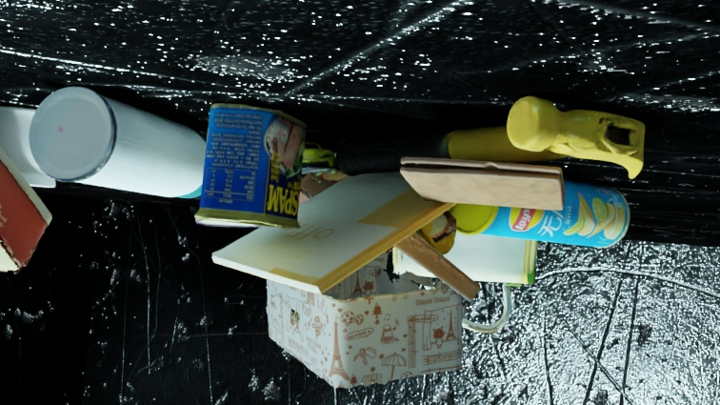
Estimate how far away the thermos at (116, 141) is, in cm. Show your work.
Edges: (29, 128), (204, 155)
True size across the view ≈ 14.3 cm
Size in the image = √((204 − 29)² + (155 − 128)²) = 177 px
Focal length ≈ 870 px
Distance from the camera = focal length × true size ÷ size in the image = 870 × 14.3 ÷ 177 = 70.3 cm
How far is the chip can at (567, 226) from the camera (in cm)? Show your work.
Edges: (451, 207), (629, 226)
True size across the view ≈ 18.4 cm
Size in the image = √((629 − 451)² + (226 − 207)²) = 179 px
Distance from the camera = focal length × true size ÷ size in the image = 870 × 18.4 ÷ 179 = 89.4 cm
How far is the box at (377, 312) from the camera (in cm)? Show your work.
Edges: (269, 337), (461, 297)
True size across the view ≈ 18.1 cm
Size in the image = √((461 − 269)² + (337 − 297)²) = 196 px
Distance from the camera = focal length × true size ÷ size in the image = 870 × 18.1 ÷ 196 = 80.3 cm
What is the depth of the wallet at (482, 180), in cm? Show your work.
Edges: (400, 175), (563, 187)
True size across the view ≈ 11.0 cm
Size in the image = √((563 − 400)² + (187 − 175)²) = 163 px
Distance from the camera = focal length × true size ÷ size in the image = 870 × 11.0 ÷ 163 = 58.7 cm
